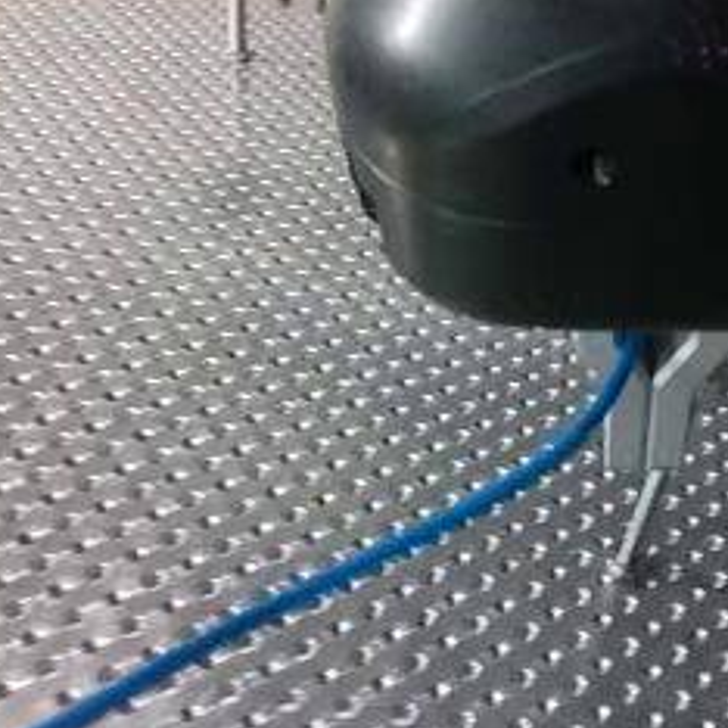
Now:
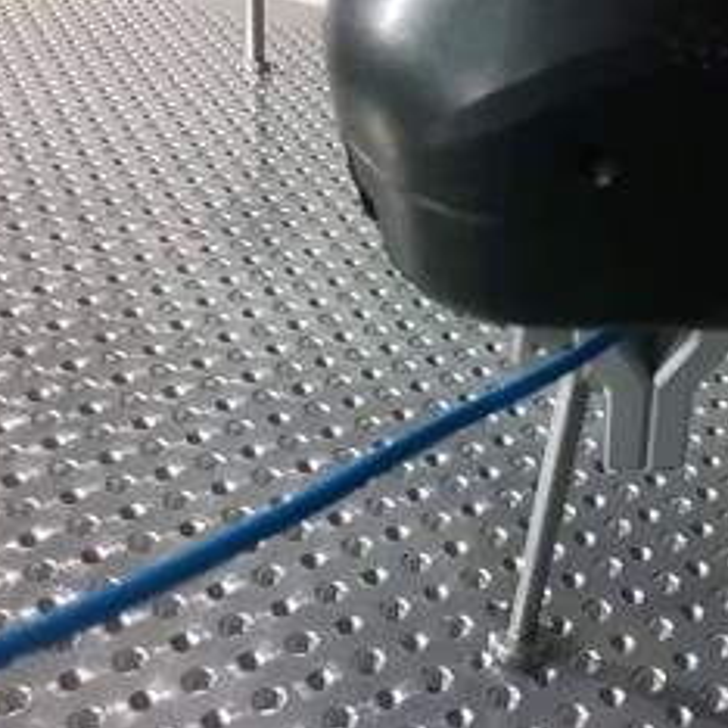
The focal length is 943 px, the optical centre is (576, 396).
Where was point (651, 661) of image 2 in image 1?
[719, 593]
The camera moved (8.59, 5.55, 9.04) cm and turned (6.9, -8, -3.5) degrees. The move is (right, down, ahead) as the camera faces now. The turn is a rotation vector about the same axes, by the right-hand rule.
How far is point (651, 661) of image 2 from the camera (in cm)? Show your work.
Match in image 1: (719, 593)
Lens distortion: small
Corrected for the turn = (719, 593) rotated by (-6.9, 8, 3.5) degrees = (848, 737)
Parallax in x = 848 - 651 = 197 px
Pixels from centre = 848 - 576 = 272 px
Depth = (focal length * move right - pixels from centre * move ahead) / parallax = (943 * 8.59 - 272 * 9.04) / 197 = (8100.37 - 2458.88) / 197 = 5641.49 / 197 = 28.6 cm
